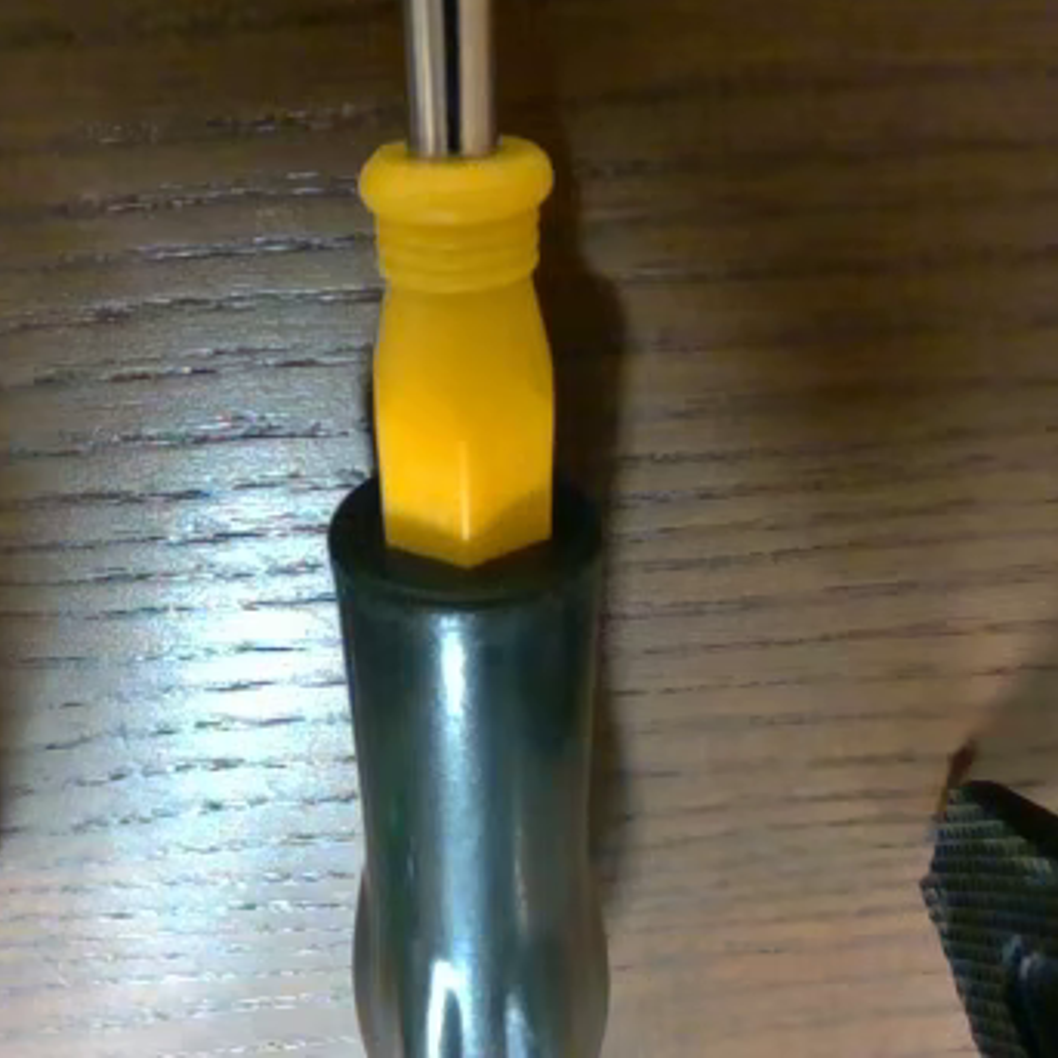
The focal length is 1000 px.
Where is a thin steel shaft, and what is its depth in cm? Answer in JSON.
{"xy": [448, 44], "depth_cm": 5.3}
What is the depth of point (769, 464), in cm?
7.5
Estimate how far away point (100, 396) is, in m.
0.071
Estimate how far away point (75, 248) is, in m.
0.065
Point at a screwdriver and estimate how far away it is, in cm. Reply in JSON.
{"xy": [464, 535], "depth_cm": 6.3}
